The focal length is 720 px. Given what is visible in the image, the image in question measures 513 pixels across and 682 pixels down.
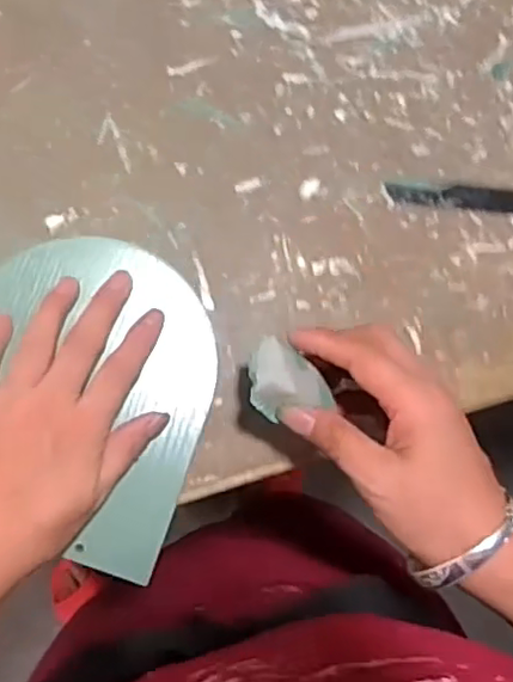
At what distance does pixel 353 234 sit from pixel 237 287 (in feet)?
0.255

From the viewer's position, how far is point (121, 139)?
426 millimetres

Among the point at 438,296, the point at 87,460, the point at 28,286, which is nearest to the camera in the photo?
the point at 87,460

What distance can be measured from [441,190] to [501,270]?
0.201ft

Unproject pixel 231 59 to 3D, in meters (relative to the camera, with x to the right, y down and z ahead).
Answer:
(-0.016, -0.174, 0.444)

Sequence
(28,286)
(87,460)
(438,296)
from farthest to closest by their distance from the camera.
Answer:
(438,296) → (28,286) → (87,460)

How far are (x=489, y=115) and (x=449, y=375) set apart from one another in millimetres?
169

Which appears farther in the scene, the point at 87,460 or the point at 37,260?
the point at 37,260

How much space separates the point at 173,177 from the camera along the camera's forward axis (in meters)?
0.430

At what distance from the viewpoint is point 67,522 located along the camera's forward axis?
349 mm

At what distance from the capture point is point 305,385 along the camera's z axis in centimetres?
36.3

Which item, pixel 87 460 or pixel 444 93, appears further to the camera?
pixel 444 93

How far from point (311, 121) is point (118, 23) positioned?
13.2cm

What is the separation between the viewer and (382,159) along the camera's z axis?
17.70 inches

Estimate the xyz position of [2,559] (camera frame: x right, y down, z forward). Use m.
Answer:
(-0.119, 0.102, 0.328)

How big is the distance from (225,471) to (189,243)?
136mm

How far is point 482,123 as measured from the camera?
462 millimetres

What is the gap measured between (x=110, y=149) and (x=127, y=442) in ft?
0.577

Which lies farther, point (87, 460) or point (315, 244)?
point (315, 244)

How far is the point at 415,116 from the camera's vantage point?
18.03 inches

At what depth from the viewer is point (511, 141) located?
0.464 m

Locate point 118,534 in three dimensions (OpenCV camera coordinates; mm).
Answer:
(-76, 106, 388)

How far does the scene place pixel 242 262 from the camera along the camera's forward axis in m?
0.429
